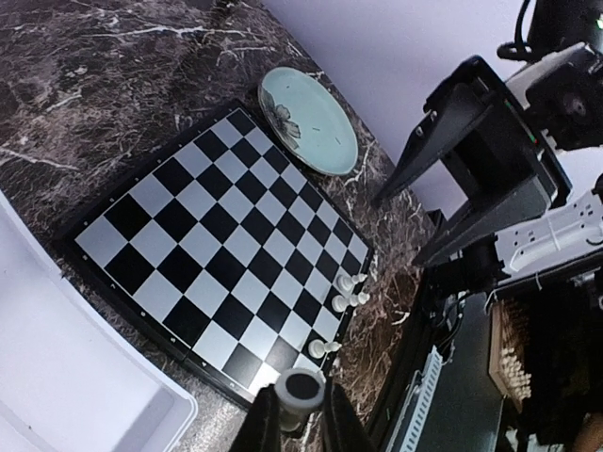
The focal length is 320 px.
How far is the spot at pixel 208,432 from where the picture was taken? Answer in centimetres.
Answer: That's 23.5 centimetres.
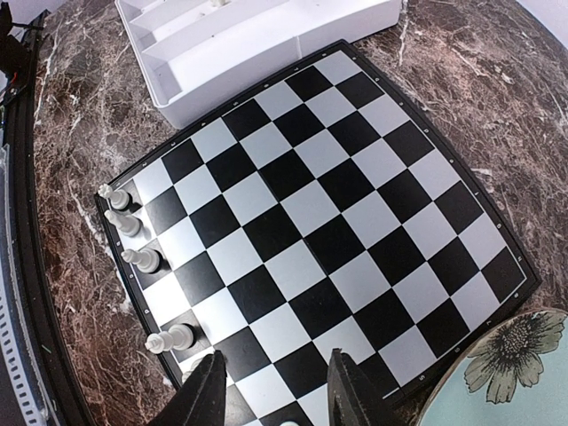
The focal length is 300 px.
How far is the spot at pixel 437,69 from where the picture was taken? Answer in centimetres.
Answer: That's 25.1 centimetres.
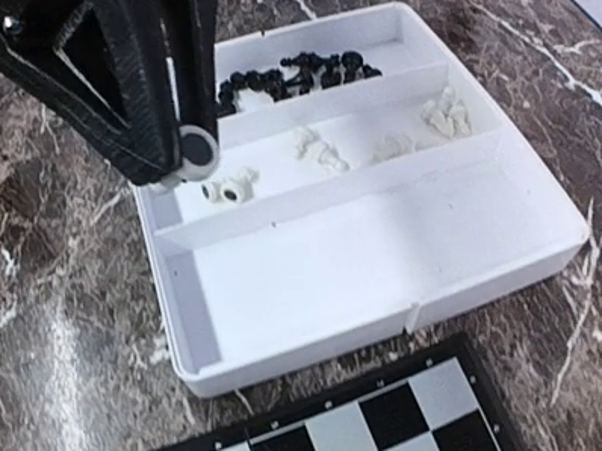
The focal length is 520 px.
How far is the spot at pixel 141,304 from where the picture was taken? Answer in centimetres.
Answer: That's 32.9 centimetres.
